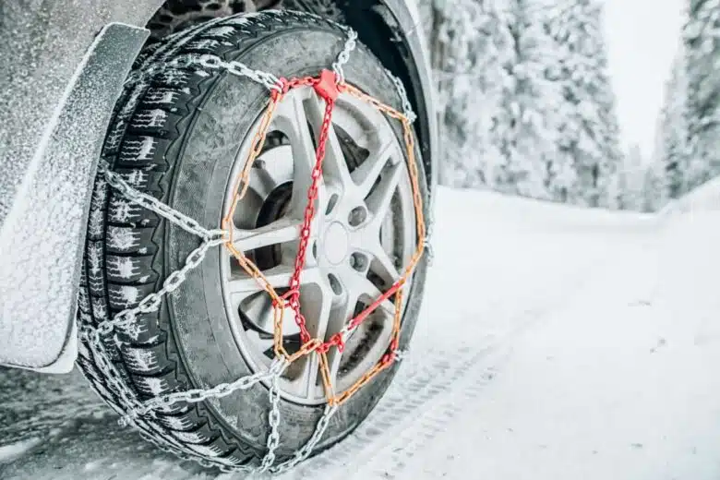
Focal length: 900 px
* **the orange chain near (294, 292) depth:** 1.26 m
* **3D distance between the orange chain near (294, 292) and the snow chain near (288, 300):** 0.02 m
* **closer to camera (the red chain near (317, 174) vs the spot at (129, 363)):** The spot at (129, 363)
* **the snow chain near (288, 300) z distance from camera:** 1.27 m
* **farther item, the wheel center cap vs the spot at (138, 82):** The wheel center cap
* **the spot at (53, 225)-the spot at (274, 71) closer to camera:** The spot at (53, 225)
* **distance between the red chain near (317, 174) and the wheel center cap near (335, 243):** 0.12 m
